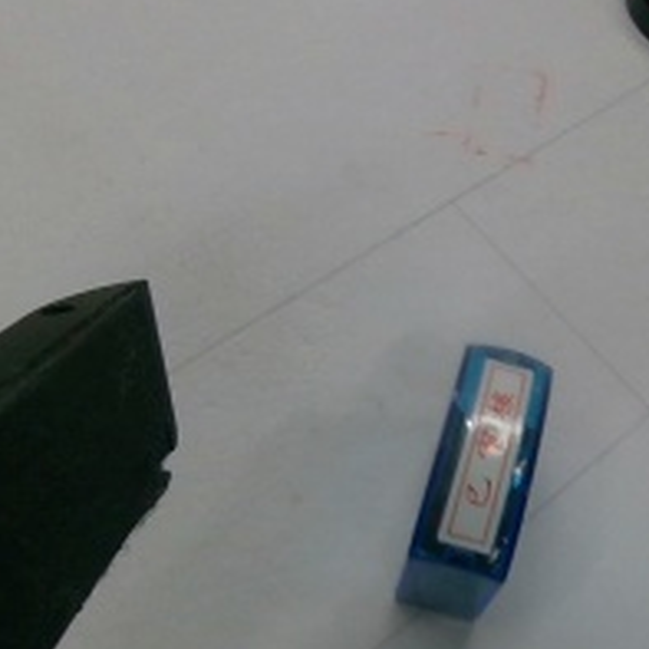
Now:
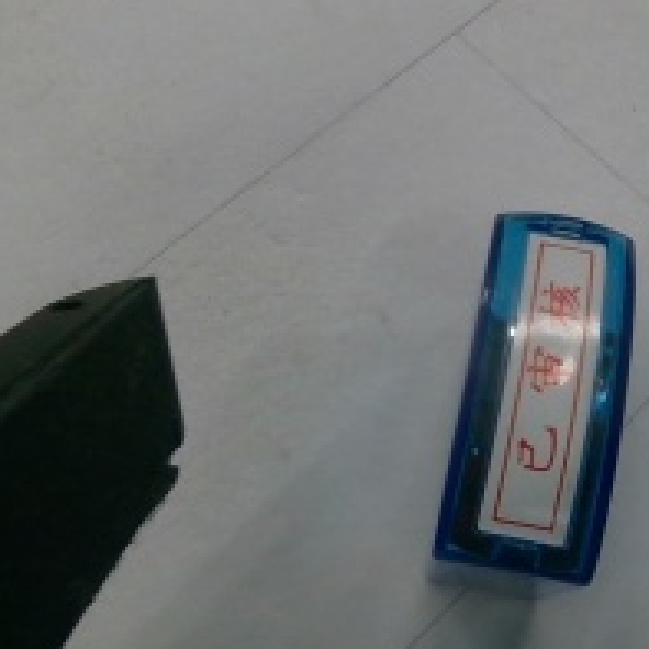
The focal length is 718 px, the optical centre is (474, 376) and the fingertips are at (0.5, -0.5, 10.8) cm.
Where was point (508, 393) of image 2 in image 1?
[463, 456]
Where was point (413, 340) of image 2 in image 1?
[400, 423]
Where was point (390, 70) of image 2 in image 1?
[401, 224]
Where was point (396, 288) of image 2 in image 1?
[392, 384]
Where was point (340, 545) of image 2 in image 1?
[332, 568]
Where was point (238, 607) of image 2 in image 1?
[251, 609]
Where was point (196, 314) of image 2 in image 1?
[240, 390]
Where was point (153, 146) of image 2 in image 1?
[221, 263]
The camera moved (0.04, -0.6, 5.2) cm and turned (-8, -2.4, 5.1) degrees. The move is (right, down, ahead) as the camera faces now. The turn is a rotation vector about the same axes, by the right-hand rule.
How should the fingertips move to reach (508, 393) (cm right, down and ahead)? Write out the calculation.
In image 1: (463, 456)
Lens distortion: small
Without the rotation = (463, 456) rotated by (8, 2.4, -5.1) degrees = (496, 355)
Shift in y = 355 − 393 = -38 px
Pixels from centre = 355 − 376 = -21 px
Depth = (focal length × move down − pixels from centre × move ahead) / shift = (718 × (-0.6) − (-21) × 5.2) / (-38) = (-430.8 − (-109.2)) / (-38) = -321.6 / (-38) = 8.5 cm
Right of the camera = (x − centre x) × depth / focal length = (508 − 474) × 8.5 / 718 = 0.4 cm
Down from the camera = (y − centre y) × depth / focal length = (393 − 376) × 8.5 / 718 = 0.2 cm
From the fingertips = (right, down, depth) − fingertips = (0.4, 0.2, 8.5) − (0.5, -0.5, 10.8) = (-0.1, 0.7, -2.3) cm
Would the fingertips close on that exact spot? yes
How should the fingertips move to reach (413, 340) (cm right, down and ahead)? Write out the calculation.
In image 1: (400, 423)
Lens distortion: small
Without the rotation = (400, 423) rotated by (8, 2.4, -5.1) degrees = (430, 328)
Shift in x = 430 − 413 = 17 px
Pixels from centre = 430 − 474 = -44 px
Depth = (focal length × move right − pixels from centre × move ahead) / shift = (718 × 0.04 − (-44) × 5.2) / 17 = (28.72 − (-228.8)) / 17 = 257.52 / 17 = 15.1 cm
Right of the camera = (x − centre x) × depth / focal length = (413 − 474) × 15.1 / 718 = -1.3 cm
Down from the camera = (y − centre y) × depth / focal length = (340 − 376) × 15.1 / 718 = -0.8 cm
From the fingertips = (right, down, depth) − fingertips = (-1.3, -0.8, 15.1) − (0.5, -0.5, 10.8) = (-1.8, -0.3, 4.3) cm
Would the fingertips close on that exact spot? no
